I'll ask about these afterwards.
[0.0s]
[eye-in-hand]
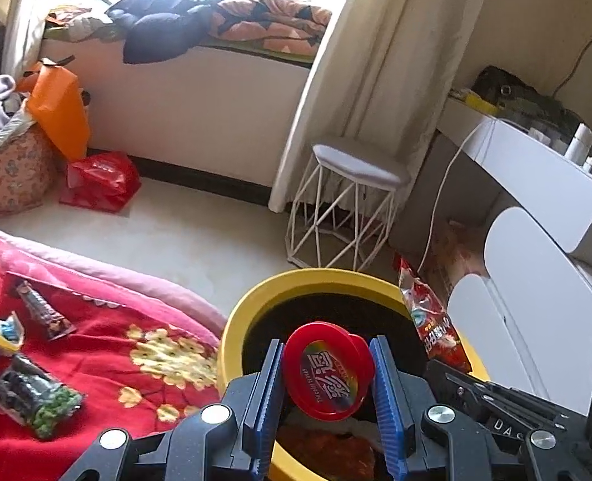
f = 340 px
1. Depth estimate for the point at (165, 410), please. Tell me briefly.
It's about 8 inches away.
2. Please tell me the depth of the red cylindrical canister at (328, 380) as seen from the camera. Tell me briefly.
Roughly 4 inches.
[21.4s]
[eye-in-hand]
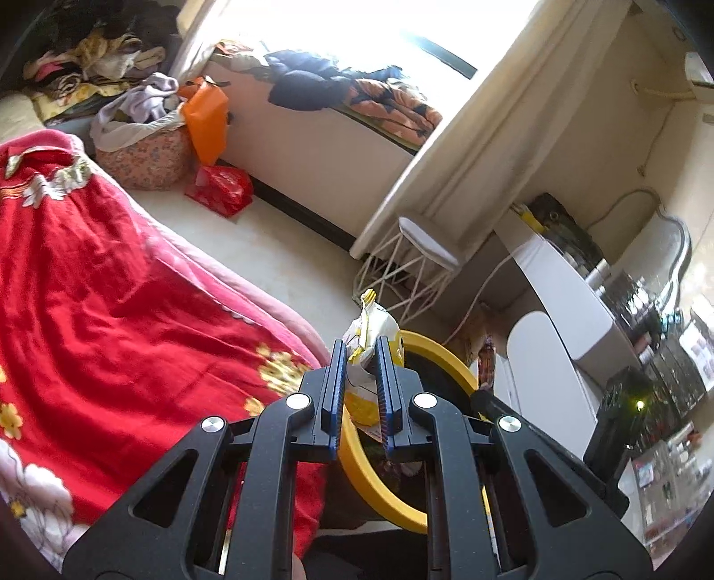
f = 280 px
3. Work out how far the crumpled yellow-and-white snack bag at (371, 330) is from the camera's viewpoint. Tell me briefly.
The depth is 5 inches.
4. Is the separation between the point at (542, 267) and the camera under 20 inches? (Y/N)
N
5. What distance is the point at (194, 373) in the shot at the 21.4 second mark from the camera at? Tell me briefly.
8 inches.
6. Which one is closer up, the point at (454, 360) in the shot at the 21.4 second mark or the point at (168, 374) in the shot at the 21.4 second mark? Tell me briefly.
The point at (168, 374) in the shot at the 21.4 second mark, it seems.
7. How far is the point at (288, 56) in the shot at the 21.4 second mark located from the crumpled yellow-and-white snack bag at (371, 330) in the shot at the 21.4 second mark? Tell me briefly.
Best guess: 63 inches.
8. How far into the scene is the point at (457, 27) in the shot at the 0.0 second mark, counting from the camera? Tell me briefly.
Approximately 38 inches.
